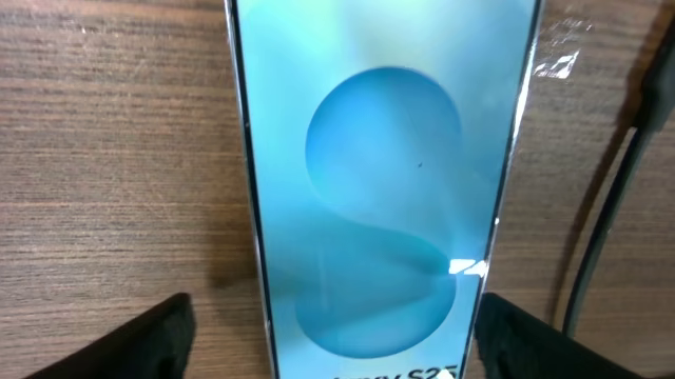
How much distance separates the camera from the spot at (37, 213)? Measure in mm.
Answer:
Around 89 mm.
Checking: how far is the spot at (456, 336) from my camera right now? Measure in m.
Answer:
Around 0.107 m.
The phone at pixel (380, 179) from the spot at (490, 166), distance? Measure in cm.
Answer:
Around 2.9 cm.
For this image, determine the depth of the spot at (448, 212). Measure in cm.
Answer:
Around 9.0 cm.
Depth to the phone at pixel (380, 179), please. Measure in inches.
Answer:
Around 3.3 in.
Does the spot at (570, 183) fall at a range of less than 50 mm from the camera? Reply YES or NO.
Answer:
NO.
